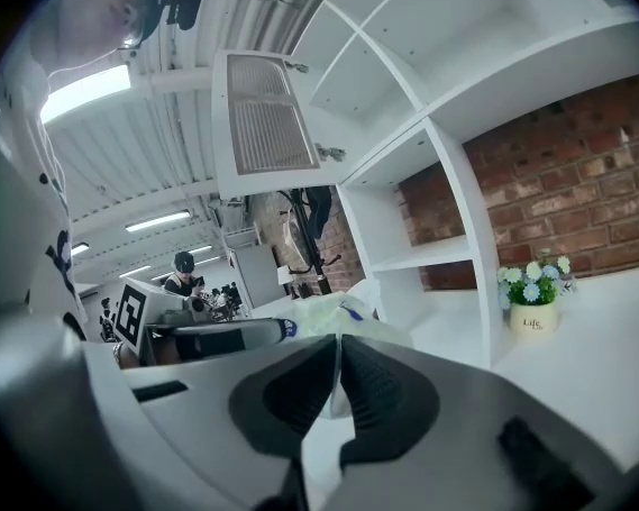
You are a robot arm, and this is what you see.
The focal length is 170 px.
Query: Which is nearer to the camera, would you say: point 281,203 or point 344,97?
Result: point 344,97
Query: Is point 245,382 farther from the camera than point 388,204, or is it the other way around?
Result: point 388,204
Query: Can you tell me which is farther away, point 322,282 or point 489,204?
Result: point 322,282
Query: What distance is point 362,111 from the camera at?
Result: about 533mm
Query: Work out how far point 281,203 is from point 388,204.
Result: about 1457mm
